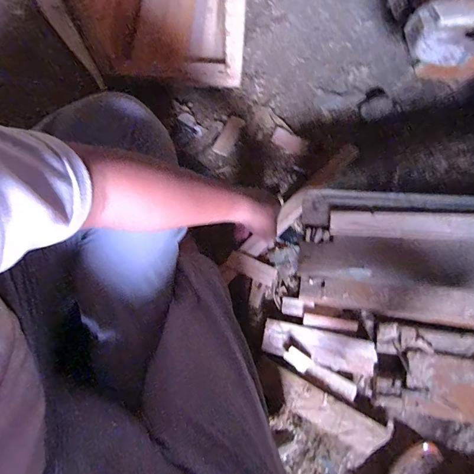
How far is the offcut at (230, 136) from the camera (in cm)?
74.0
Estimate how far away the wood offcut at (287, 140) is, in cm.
74.2
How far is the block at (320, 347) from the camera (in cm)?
59.6
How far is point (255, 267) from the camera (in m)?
0.641
